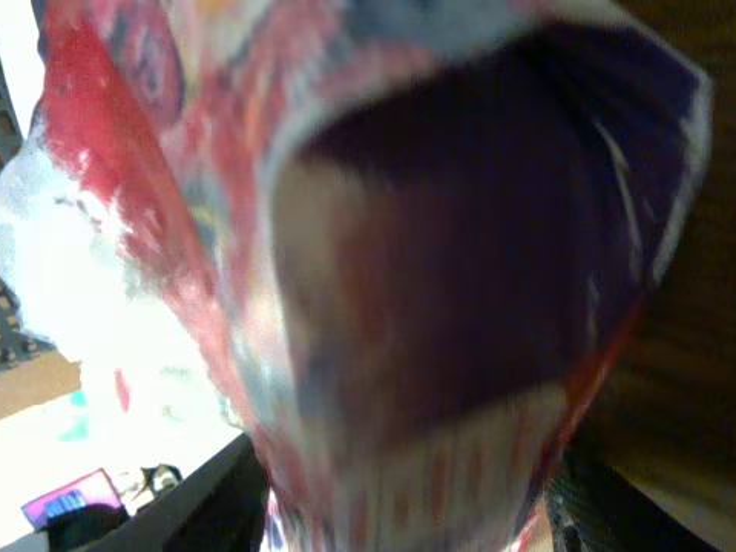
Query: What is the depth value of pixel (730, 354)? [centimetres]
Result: Roughly 6.4 centimetres
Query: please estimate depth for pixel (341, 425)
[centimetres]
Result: Roughly 7.1 centimetres
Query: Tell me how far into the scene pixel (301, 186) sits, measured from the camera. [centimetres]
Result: Roughly 6.9 centimetres
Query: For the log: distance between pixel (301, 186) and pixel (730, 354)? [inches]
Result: Roughly 2.5 inches
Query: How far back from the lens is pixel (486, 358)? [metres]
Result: Roughly 0.070 metres
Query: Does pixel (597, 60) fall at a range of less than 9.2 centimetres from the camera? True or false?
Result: True
